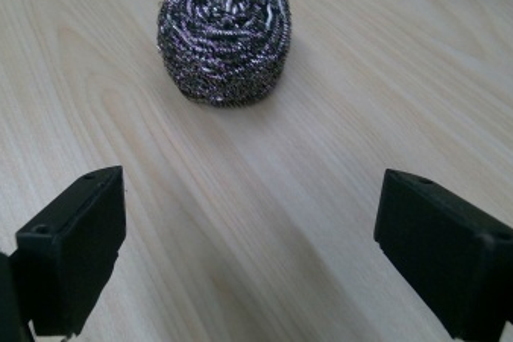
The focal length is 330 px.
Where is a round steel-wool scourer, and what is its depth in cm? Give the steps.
Pixel: (223, 17)
Opposite edges: (158, 41), (289, 41)
Span in pixels = 289 - 158 = 131 px
True span ≈ 5.4 cm
Distance from the camera = focal length * true span / span in pixels = 330 * 5.4 / 131 = 13.6 cm
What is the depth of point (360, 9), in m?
0.178
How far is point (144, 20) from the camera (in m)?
0.180
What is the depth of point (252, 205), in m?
0.138
